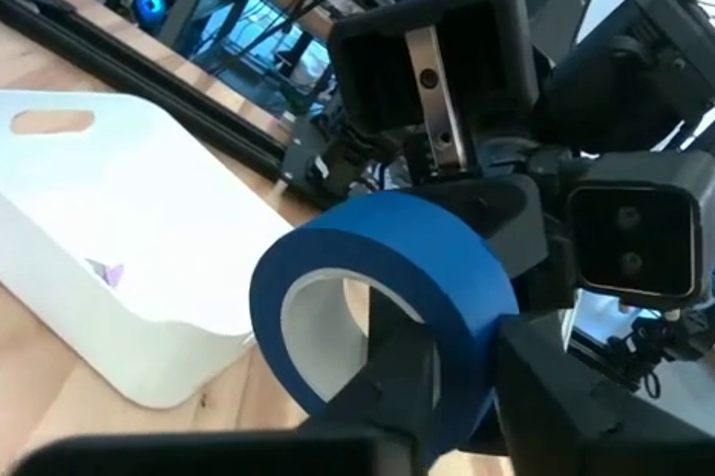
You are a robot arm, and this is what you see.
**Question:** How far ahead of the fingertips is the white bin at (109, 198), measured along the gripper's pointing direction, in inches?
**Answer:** roughly 10.7 in

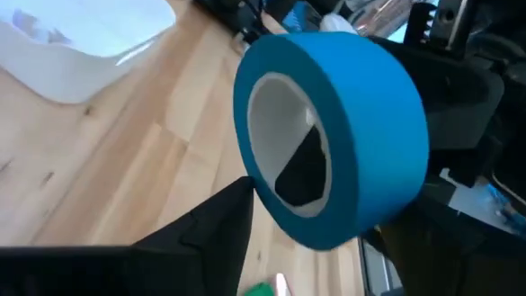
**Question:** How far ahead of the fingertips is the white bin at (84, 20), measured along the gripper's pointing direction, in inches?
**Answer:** roughly 9.9 in

